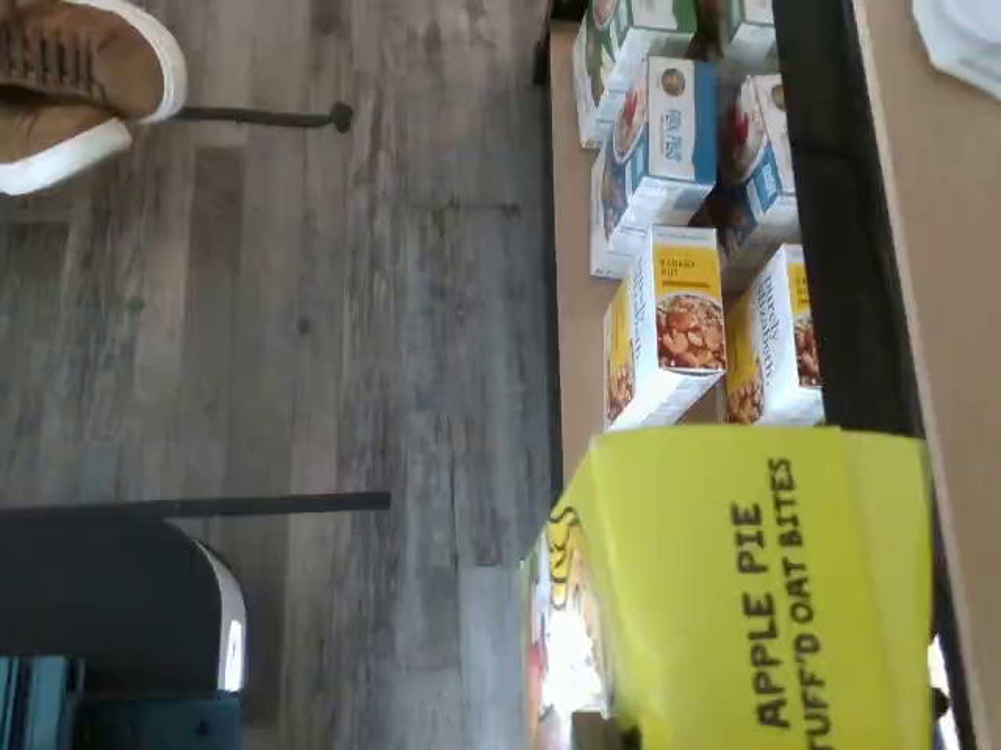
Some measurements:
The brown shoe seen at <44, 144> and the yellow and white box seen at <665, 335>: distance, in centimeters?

59.8 cm.

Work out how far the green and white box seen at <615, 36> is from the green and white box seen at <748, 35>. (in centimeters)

12.4 cm.

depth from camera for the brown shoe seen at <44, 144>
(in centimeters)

88.0 cm.

